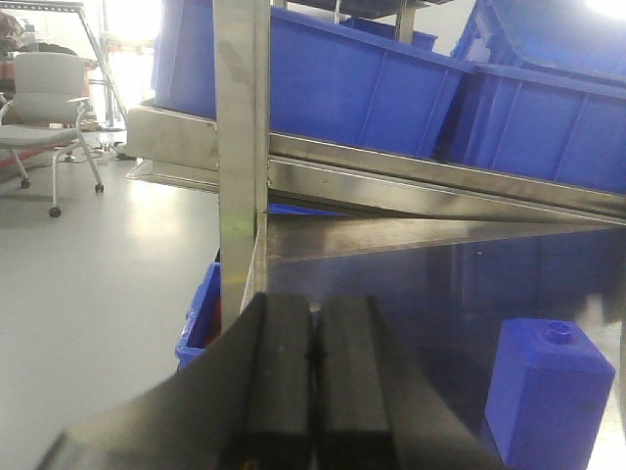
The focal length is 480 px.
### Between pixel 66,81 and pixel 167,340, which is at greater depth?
Pixel 66,81.

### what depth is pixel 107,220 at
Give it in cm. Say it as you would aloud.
Two hundred fifty-seven centimetres.

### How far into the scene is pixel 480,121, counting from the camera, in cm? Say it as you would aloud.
Seventy-one centimetres.

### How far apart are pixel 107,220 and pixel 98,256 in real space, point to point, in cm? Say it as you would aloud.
Forty-four centimetres.

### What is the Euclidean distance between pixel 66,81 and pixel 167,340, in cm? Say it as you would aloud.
One hundred ninety-five centimetres.

